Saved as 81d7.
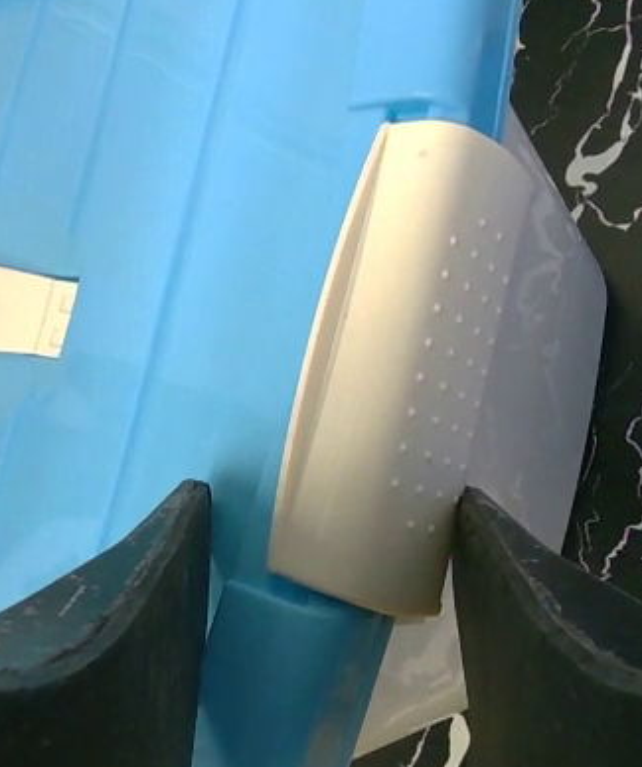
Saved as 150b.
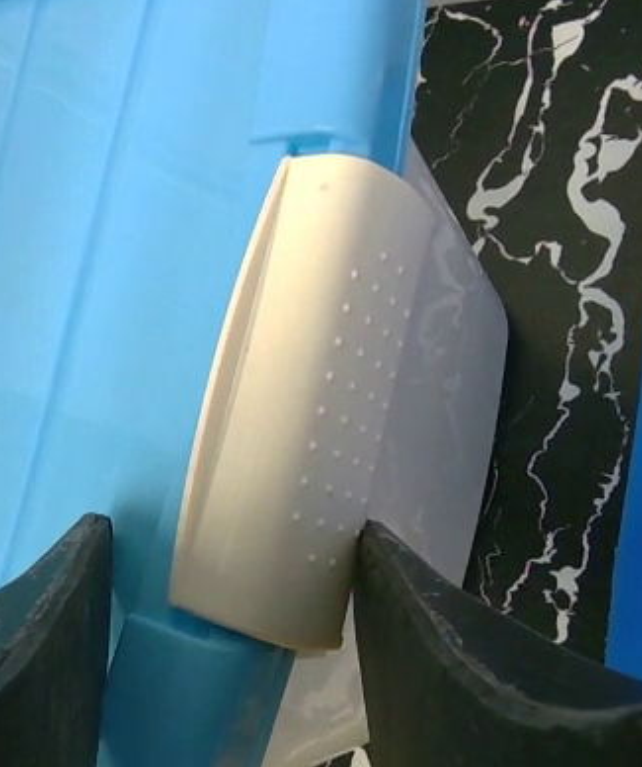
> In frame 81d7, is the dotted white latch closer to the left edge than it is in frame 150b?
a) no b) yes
a
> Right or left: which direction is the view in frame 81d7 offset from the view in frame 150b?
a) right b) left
b
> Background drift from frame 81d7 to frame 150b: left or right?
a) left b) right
a
